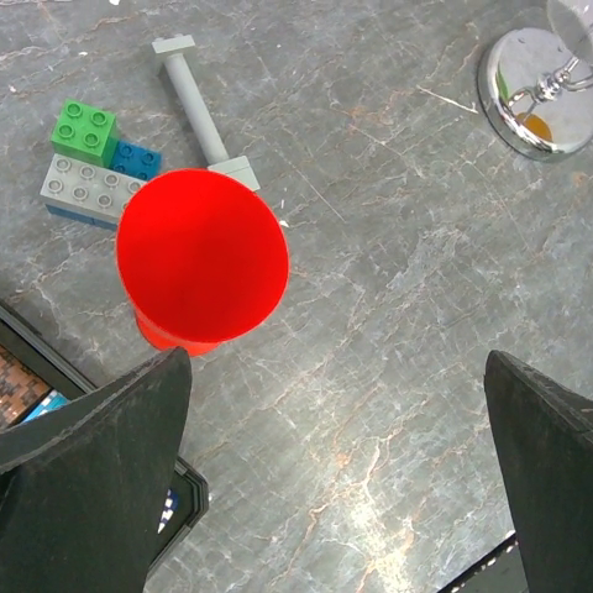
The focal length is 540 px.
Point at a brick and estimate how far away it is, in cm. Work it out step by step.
Position in the image: (87, 124)
Opposite edges: (78, 158), (94, 108)
Apparent size = √((94 - 78)² + (158 - 108)²) = 52 px
Actual size ≈ 3.5 cm
Depth = focal length · actual size / apparent size = 540 · 3.5 / 52 = 36.3 cm
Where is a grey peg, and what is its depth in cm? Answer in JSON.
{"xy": [171, 48], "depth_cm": 40.6}
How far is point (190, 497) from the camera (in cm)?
34.1
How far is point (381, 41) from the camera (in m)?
0.513
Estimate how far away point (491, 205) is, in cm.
52.4
